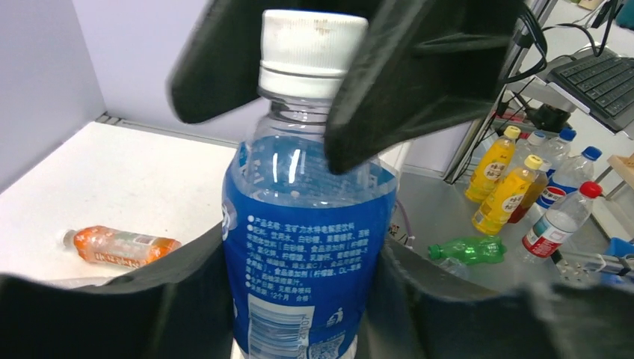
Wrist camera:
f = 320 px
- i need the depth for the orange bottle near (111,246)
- 56.2 centimeters
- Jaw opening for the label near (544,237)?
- 7.8 centimeters
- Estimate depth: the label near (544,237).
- 68.9 centimeters
